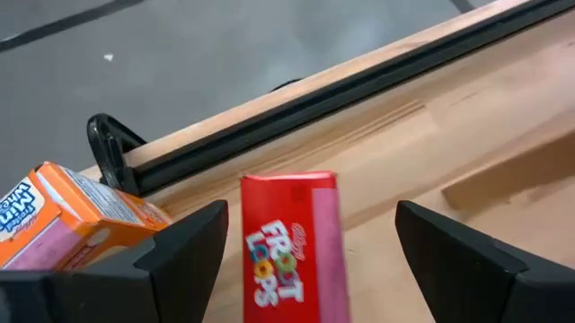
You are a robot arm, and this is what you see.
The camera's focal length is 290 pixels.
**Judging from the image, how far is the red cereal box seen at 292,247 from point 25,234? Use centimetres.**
about 10.3cm

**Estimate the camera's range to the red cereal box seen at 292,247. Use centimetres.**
about 10.1cm

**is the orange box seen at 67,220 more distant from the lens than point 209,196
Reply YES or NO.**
NO

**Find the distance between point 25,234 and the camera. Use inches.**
about 4.3in

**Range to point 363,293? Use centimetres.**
about 21.5cm

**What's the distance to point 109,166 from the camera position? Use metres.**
about 0.213m

